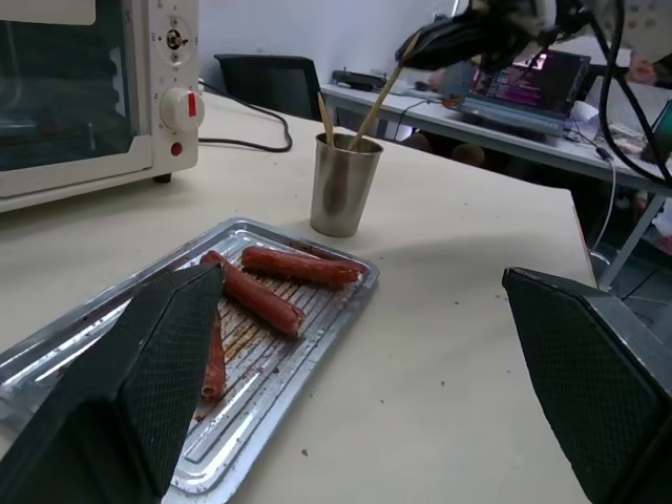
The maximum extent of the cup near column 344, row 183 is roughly 101 millimetres.
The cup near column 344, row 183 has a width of 53 millimetres.
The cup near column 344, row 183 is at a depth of 375 millimetres.
